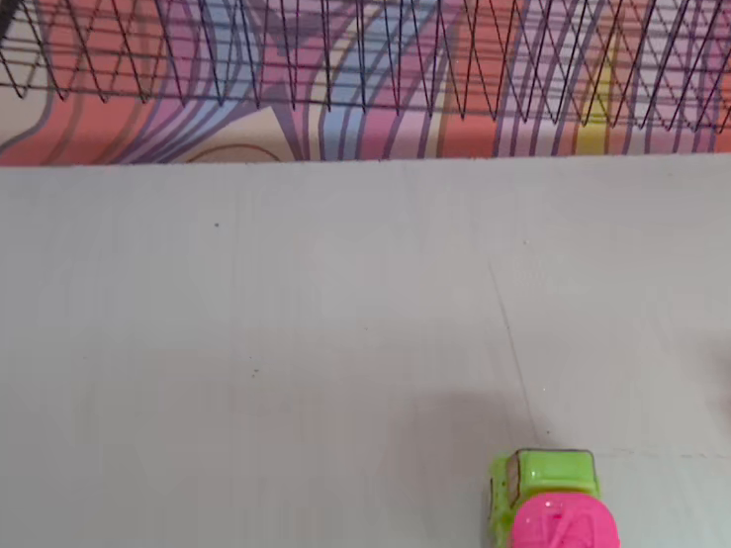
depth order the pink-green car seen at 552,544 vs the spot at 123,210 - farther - The spot at 123,210
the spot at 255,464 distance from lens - 19.1 cm
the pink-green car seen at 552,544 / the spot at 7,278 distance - 19.0 cm
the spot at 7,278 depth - 24.2 cm
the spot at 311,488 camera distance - 18.5 cm
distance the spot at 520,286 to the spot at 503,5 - 27.0 cm
